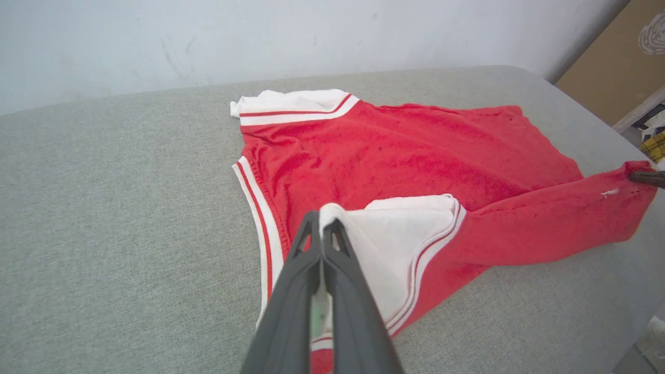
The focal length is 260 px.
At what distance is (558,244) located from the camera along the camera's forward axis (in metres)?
0.253

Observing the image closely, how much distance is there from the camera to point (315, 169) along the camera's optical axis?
261mm

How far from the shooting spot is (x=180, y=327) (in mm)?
170

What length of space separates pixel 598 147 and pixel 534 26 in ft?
1.756

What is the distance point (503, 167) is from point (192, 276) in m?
0.353

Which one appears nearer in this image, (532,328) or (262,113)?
(532,328)

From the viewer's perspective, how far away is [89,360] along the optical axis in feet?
0.503

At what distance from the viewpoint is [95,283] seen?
17.9cm

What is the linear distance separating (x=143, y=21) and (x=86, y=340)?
1.393 feet

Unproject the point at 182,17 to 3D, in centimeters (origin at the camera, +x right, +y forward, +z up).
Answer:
(-23.1, 39.1, 25.3)

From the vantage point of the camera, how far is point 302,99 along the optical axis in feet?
1.042

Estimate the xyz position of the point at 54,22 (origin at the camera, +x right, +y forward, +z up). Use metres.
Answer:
(-0.383, 0.330, 0.219)

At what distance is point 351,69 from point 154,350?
0.595 meters

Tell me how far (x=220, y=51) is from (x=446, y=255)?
0.479 metres

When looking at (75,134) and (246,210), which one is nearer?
(246,210)

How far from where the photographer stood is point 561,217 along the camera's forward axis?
9.99 inches

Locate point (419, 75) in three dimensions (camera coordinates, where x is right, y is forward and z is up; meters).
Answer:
(0.165, 0.475, 0.195)

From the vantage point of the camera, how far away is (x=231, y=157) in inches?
10.48

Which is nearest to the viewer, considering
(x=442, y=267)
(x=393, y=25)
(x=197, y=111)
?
(x=442, y=267)

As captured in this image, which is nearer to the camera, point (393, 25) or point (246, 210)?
point (246, 210)

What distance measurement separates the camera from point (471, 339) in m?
0.203

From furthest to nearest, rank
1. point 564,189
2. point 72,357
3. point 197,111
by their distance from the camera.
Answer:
point 197,111, point 564,189, point 72,357

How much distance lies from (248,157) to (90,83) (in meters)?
0.379
